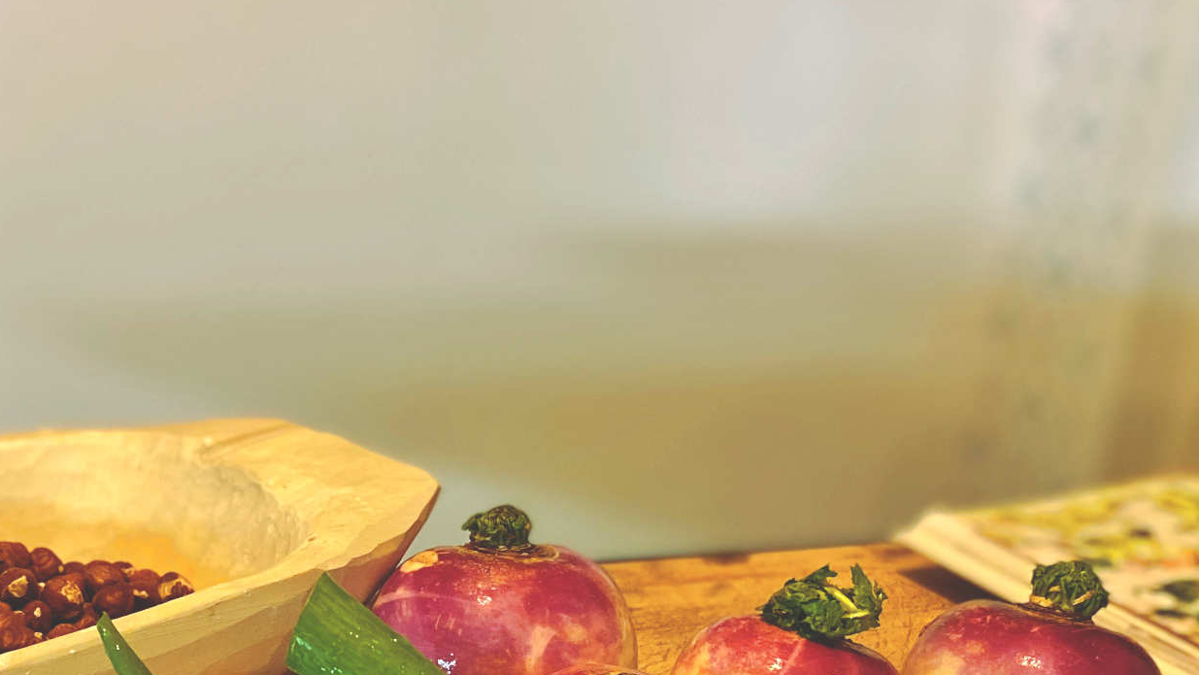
proximity winner the point at x=340, y=631 vs the point at x=14, y=484: The point at x=340, y=631
measured depth of the purple topped turnip at x=507, y=608: 60.8 centimeters
the purple topped turnip at x=507, y=608 to the point at x=486, y=620 dist: 0.6 centimeters
the point at x=486, y=620 depth (from camera): 60.8 centimeters
the point at x=46, y=450 depth estimate: 68.9 centimeters
3D dist the point at x=14, y=484 to the point at x=46, y=450: 1.5 centimeters
